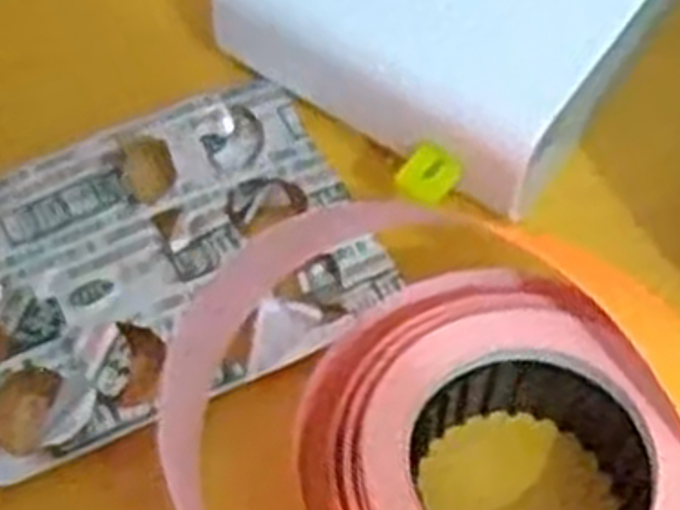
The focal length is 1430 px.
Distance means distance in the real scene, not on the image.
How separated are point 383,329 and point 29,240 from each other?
0.217ft

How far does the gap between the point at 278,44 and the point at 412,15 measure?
2.4 cm

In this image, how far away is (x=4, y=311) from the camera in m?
0.238

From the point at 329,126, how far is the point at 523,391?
6.2cm

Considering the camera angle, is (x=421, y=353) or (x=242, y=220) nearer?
(x=421, y=353)

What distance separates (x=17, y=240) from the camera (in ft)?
0.804

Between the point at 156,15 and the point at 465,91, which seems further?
the point at 156,15

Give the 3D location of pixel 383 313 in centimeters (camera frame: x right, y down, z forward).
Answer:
(0.7, 0.9, 22.5)

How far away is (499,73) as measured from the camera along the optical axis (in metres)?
0.241

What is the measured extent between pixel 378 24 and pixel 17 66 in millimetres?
72

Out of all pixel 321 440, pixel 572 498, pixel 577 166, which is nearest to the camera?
pixel 321 440

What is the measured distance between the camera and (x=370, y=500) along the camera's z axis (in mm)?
207

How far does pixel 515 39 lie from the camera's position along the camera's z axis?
0.244 meters

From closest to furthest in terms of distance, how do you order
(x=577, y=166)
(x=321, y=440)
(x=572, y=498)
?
(x=321, y=440) < (x=572, y=498) < (x=577, y=166)

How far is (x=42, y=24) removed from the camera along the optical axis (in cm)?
27.6

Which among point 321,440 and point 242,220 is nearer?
point 321,440

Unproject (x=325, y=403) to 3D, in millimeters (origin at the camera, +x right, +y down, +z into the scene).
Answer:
(-2, 22, 215)

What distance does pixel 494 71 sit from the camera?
0.241 meters

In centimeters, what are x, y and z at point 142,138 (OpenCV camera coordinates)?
(-3.6, -2.1, 25.6)

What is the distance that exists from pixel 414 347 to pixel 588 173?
0.061 metres

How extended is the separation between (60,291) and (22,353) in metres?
0.013

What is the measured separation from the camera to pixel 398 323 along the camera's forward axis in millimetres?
223

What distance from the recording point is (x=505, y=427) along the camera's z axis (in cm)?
23.8
